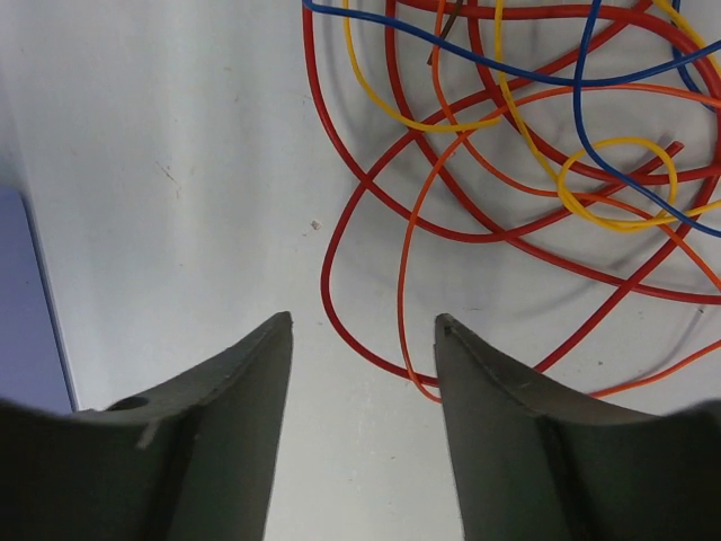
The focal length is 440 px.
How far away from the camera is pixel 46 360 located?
248mm

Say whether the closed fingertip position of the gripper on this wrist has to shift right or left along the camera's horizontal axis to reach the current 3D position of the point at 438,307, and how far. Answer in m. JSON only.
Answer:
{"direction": "right", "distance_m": 0.032}

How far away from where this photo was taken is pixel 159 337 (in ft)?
0.768

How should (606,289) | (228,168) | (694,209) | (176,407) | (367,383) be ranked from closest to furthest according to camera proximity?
(176,407), (694,209), (606,289), (228,168), (367,383)

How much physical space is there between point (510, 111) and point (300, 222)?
9.2 centimetres

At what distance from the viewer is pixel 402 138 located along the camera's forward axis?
0.155 meters

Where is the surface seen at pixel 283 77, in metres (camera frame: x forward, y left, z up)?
(0.162, 0.030, 0.073)

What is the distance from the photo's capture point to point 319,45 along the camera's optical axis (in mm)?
154

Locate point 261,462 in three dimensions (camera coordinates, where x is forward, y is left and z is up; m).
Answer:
(0.109, 0.026, -0.047)

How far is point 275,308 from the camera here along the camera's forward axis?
8.09 inches

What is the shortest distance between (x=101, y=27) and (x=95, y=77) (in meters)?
0.020

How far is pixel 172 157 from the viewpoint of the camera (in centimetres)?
18.8

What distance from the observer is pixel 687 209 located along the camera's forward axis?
0.468ft

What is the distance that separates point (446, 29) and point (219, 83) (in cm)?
8.8

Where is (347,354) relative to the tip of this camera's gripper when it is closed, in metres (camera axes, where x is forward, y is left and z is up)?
(0.055, 0.007, -0.021)

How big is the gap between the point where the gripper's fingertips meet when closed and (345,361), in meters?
0.063

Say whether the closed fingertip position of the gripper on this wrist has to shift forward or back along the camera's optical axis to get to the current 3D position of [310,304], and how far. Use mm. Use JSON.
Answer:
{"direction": "forward", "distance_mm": 50}

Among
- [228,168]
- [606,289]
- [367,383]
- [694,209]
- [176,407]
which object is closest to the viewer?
[176,407]

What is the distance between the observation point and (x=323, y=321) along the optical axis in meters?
0.201

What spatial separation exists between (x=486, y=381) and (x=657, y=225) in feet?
0.327

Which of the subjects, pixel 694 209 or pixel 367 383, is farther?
pixel 367 383

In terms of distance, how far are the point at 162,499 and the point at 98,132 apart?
18.6 cm

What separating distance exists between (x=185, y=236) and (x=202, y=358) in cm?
6.9

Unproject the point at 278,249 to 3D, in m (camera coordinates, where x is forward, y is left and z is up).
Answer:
(0.192, 0.038, 0.010)

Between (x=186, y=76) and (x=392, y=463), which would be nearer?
(x=186, y=76)

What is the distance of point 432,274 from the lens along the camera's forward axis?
0.177 metres

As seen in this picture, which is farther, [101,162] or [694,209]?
[101,162]
